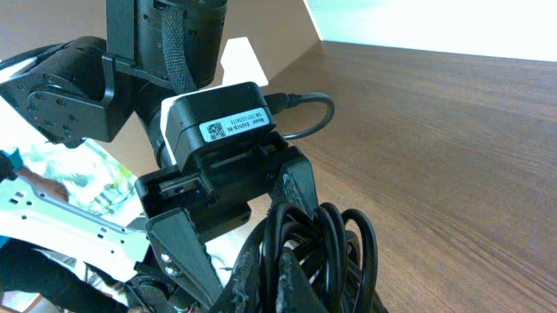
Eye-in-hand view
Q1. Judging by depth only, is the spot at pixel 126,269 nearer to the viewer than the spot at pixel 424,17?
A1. yes

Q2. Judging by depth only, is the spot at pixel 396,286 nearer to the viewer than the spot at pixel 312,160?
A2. yes

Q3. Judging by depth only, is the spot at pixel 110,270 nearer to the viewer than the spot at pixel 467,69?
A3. yes

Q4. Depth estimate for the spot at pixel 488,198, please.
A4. 426 mm

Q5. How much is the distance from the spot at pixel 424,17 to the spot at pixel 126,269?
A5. 794 mm

